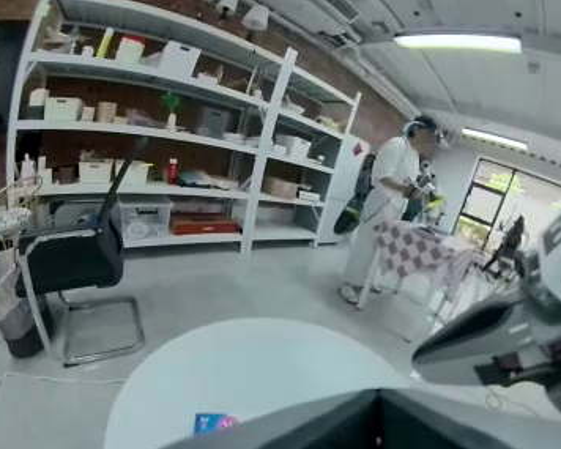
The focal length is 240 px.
[request] Tell which is farther away: the point at <484, 240> or the point at <330, 55>. Answer in a sentence.
[reply] Comparing the point at <330, 55> and the point at <484, 240>, the more distant object is the point at <484, 240>.
[request] Tell which is farther away: the point at <501, 107> or the point at <358, 359>. Answer in a sentence.
[reply] Comparing the point at <358, 359> and the point at <501, 107>, the more distant object is the point at <501, 107>.
[request] Tell which is farther away: the point at <495, 74> or the point at <457, 153>. Answer in a sentence.
[reply] Comparing the point at <457, 153> and the point at <495, 74>, the more distant object is the point at <457, 153>.
[request] Checking: how far is the point at <484, 202> from my camera right now? Answer in a sentence.
[reply] From the lens, the point at <484, 202> is about 13.7 feet away.
[request] Quick check: how far is the point at <484, 240> from the point at <484, 202>? Answer in a sentence.
[reply] distance from the point at <484, 240> to the point at <484, 202> is roughly 3.0 feet
